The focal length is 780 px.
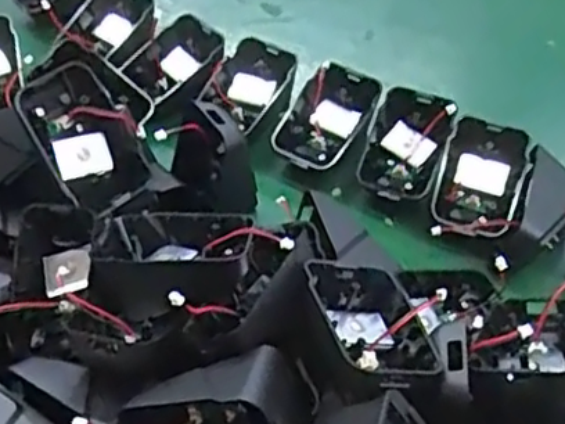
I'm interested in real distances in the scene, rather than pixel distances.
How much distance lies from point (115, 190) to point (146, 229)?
0.029 m

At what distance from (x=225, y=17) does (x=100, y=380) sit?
34.8 centimetres

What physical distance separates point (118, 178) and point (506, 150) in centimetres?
21.6

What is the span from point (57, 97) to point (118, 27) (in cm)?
16.9

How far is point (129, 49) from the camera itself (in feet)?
1.683

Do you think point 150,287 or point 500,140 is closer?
point 150,287

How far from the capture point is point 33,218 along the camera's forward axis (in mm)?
368

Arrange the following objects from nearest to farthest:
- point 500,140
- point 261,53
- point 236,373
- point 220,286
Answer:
point 236,373 → point 220,286 → point 500,140 → point 261,53

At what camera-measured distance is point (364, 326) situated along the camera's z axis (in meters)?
0.339

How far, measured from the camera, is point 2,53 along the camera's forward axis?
51.0 centimetres

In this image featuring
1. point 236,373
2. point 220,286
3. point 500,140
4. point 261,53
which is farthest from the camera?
point 261,53

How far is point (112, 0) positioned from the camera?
1.768 feet

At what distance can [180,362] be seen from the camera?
326 mm

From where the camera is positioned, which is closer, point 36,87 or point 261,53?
point 36,87

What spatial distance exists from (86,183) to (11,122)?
5.1cm

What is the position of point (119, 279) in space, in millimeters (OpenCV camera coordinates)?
(-71, 29, 344)

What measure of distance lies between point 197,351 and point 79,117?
13.8 centimetres

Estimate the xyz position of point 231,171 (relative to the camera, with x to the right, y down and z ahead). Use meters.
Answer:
(-0.028, -0.022, 0.427)

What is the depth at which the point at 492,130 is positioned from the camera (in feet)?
1.472

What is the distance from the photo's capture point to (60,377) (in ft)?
1.115

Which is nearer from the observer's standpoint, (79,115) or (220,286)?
(220,286)

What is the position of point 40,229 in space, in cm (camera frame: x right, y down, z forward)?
(-11.3, 0.8, 36.8)

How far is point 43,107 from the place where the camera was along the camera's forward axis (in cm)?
38.3
